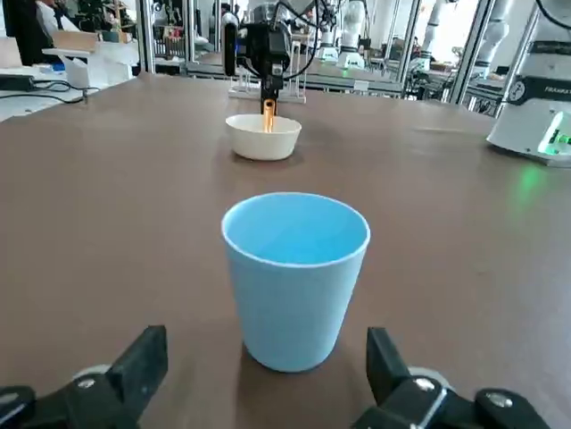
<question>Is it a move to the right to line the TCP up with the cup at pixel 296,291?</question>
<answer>yes</answer>
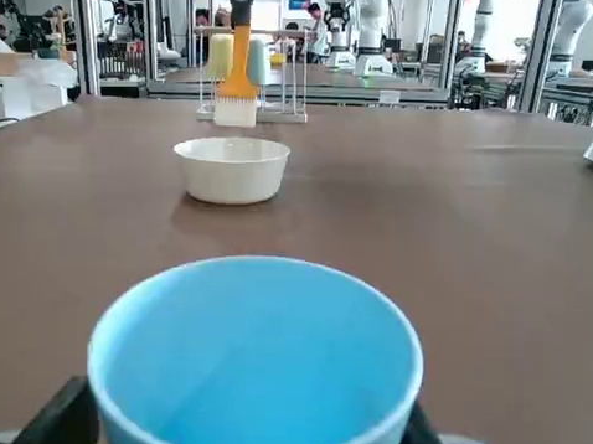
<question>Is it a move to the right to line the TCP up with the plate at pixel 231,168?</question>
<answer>no</answer>
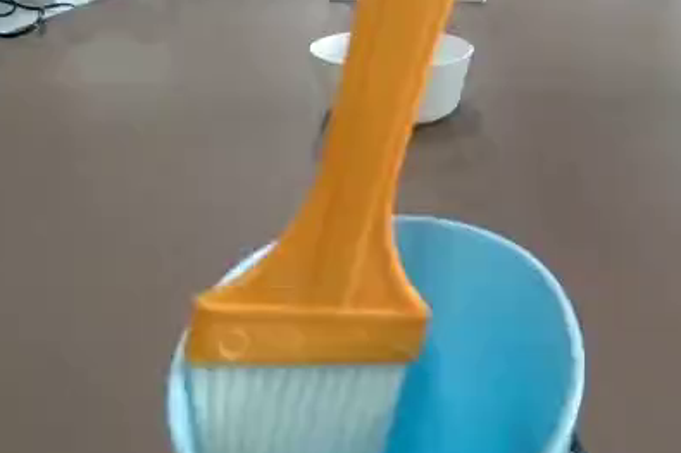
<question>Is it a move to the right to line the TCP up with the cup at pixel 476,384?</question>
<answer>yes</answer>
